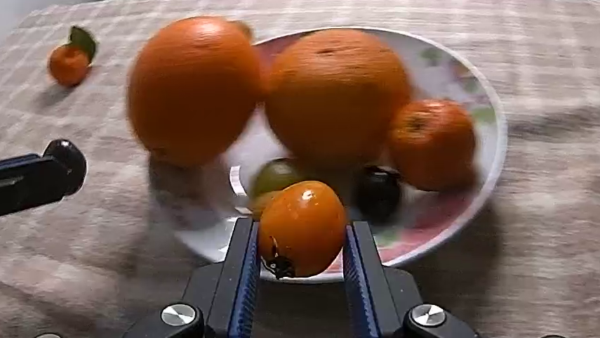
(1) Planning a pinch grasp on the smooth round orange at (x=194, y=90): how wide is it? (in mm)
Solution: ~69 millimetres
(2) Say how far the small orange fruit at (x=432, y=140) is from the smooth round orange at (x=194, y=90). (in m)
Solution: ~0.100 metres
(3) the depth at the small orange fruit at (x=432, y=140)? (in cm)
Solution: ~16.6 centimetres
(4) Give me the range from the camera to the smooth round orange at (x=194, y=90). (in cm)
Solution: ~18.0 centimetres
